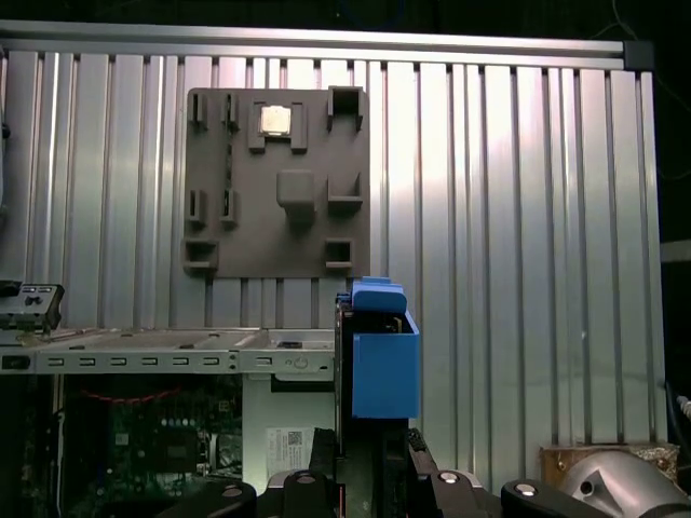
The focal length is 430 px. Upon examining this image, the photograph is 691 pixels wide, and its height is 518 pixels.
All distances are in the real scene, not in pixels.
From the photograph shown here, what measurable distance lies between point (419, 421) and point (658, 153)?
141.9 cm

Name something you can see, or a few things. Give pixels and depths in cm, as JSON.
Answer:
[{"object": "disk", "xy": [381, 363], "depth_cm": 12.6}]

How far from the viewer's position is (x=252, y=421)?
31.9cm

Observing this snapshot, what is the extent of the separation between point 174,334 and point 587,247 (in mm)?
470

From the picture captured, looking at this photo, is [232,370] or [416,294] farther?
[416,294]

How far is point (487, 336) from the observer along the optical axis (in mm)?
488

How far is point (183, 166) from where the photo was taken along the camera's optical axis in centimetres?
48.3

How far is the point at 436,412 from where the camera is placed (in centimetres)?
48.0

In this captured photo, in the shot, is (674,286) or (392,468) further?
(674,286)

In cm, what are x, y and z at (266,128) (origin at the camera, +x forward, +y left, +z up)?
(47.1, 8.8, 14.9)

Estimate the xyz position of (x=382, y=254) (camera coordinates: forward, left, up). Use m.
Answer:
(0.489, -0.042, 0.011)

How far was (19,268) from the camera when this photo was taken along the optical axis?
0.466 metres

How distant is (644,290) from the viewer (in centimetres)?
50.2

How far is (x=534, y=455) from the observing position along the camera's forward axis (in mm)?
482

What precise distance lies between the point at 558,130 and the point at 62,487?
0.640 metres

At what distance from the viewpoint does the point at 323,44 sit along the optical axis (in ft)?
1.652

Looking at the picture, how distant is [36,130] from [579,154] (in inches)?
24.93

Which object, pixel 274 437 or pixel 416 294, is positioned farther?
pixel 416 294
